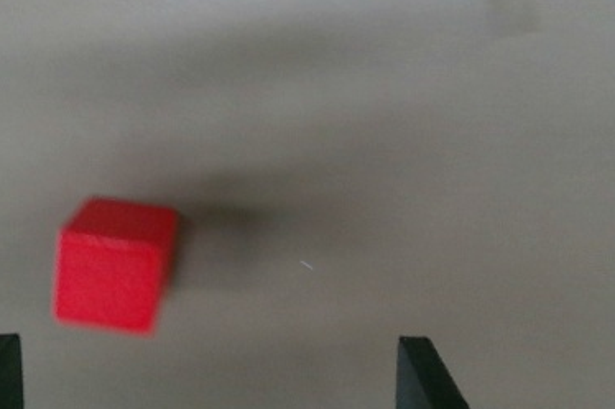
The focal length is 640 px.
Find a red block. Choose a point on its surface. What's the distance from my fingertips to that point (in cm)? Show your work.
Where the fingertips would meet: at (211, 351), depth: about 16.4 cm
Red block: at (117, 243), depth: about 31.2 cm
Ahead = object depth - fingertip depth = 31.2 - 16.4 = 14.8 cm
Right of the fingertips: about -5.5 cm
Down from the fingertips: about 0.3 cm
Distance = sqrt(ahead^2 + right^2 + down^2) = sqrt(14.8^2 + (-5.5)^2 + 0.3^2) = 15.8 cm
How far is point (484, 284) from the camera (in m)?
0.359
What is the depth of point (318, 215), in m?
0.354
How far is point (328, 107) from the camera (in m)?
0.339
